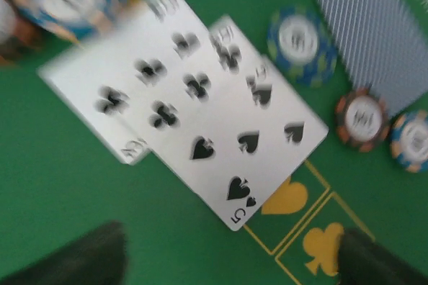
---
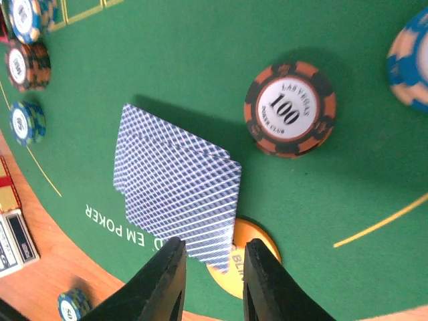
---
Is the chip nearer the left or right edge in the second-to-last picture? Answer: Right.
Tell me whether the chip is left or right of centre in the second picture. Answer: Right.
